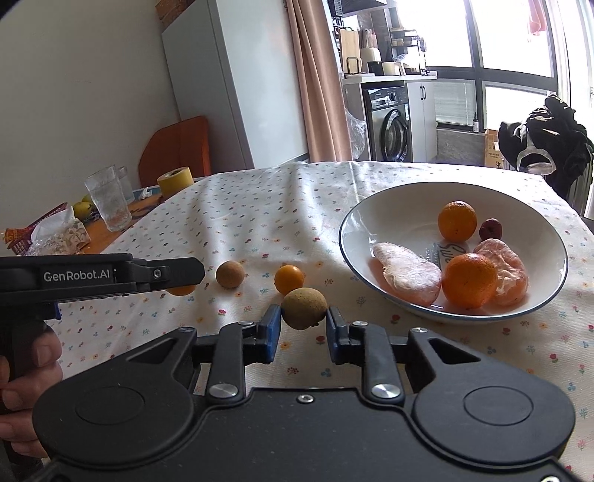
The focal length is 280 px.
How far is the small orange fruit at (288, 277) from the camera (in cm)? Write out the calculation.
Physical size ~ 2.6 cm
Opposite edges: (274, 285), (302, 271)
Size in the image = sqrt((302 - 274)**2 + (285 - 271)**2) = 31 px
Distance from the camera = focal length * physical size / size in the image = 280 * 2.6 / 31 = 23.5 cm
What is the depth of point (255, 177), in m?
0.543
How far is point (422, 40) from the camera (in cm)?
190.8
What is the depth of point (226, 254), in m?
0.306
